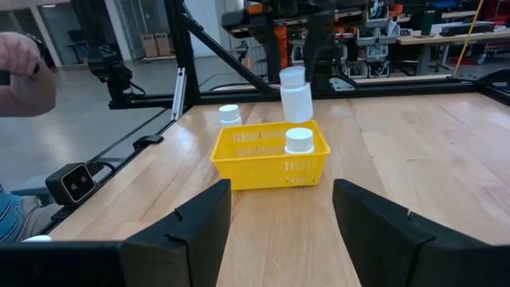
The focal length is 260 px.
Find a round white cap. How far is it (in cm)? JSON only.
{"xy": [292, 72], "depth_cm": 33.4}
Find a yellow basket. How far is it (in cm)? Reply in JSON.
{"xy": [252, 162], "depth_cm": 32.5}
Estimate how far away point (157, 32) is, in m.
4.839
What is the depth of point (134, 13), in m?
4.670
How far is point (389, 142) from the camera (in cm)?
44.1
